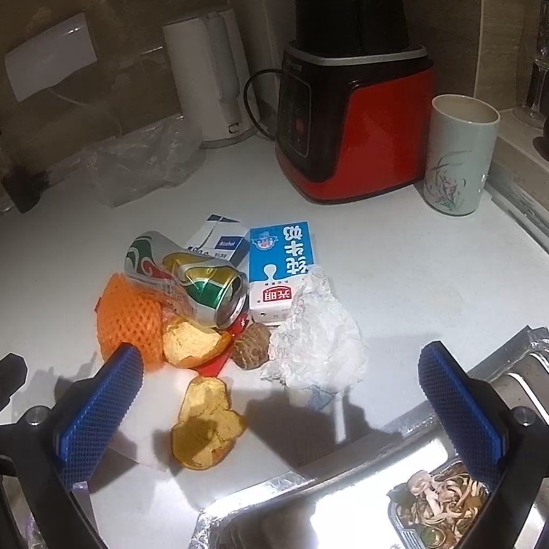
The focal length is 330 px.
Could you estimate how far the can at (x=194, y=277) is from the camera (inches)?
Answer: 10.4 in.
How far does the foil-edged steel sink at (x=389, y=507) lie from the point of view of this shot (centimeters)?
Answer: 19.8 cm.
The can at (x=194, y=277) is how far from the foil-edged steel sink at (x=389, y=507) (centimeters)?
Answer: 25.1 cm.
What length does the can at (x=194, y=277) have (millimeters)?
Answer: 125 mm.
